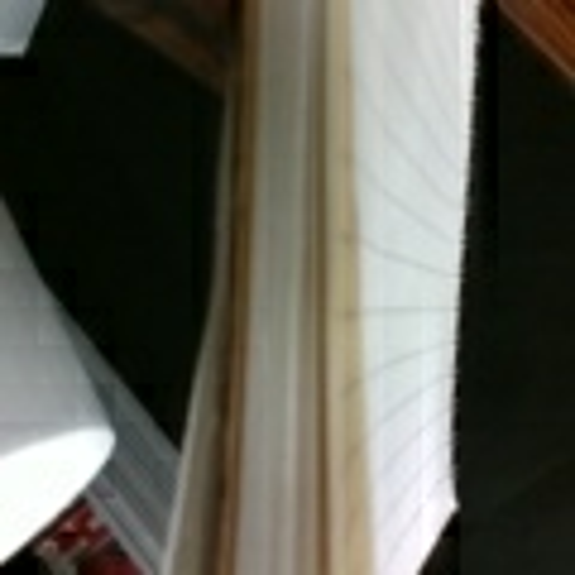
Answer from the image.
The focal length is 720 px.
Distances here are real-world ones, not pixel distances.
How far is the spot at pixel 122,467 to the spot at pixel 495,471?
~253mm

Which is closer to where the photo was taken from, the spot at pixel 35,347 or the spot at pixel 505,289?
the spot at pixel 35,347

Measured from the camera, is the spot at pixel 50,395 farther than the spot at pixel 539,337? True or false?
false

